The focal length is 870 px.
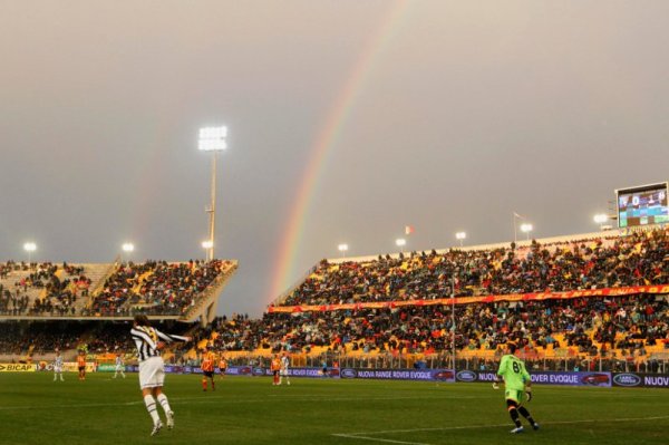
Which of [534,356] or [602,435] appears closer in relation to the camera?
[602,435]

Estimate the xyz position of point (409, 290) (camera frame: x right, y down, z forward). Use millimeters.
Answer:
(6824, 6166, 78562)

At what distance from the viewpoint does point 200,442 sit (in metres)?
16.9

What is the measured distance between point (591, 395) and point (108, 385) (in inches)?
964

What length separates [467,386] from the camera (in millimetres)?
48188

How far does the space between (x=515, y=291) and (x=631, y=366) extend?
2064 centimetres

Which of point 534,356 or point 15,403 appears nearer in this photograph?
point 15,403

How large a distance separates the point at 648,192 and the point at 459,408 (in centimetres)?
5007

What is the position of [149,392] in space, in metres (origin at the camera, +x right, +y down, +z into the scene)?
(-3.84, 3.52, 18.02)

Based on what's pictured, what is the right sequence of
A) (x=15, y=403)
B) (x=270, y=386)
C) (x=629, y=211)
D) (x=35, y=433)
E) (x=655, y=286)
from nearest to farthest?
(x=35, y=433) < (x=15, y=403) < (x=270, y=386) < (x=655, y=286) < (x=629, y=211)

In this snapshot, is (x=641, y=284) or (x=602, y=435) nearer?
(x=602, y=435)

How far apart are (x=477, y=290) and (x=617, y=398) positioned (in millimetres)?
38000

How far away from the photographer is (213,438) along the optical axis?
17.6 m

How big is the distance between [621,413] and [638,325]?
33.0 m

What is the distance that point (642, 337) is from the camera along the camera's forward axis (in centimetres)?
5516

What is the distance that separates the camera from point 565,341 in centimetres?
5988

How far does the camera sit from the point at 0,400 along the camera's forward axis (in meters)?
30.2

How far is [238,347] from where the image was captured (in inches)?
3135

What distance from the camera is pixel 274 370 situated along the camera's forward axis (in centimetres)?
4884

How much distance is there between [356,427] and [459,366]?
38.6 metres

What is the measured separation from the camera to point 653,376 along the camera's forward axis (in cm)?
4750

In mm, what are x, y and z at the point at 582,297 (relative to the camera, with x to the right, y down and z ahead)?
(18592, 5598, 64938)

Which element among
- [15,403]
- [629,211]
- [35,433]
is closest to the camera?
[35,433]
